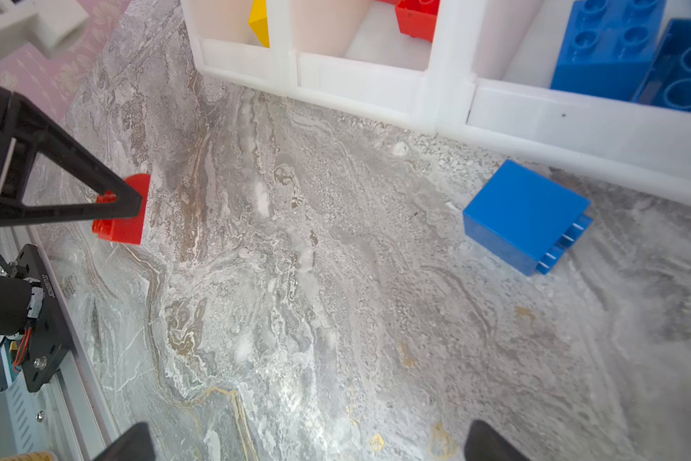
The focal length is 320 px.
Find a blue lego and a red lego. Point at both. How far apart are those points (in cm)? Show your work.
Blue lego: pixel (525, 217), depth ≈ 14.3 cm
Red lego: pixel (113, 229), depth ≈ 22.1 cm
Difference in the image plane ≈ 23.3 cm
Depth difference = 22.1 − 14.3 = 7.8 cm
Distance = √(difference in the image plane² + depth difference²) = √(23.3² + 7.8²) = 24.6 cm
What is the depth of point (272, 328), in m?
0.229
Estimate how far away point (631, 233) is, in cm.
14.9
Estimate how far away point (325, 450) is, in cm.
19.1
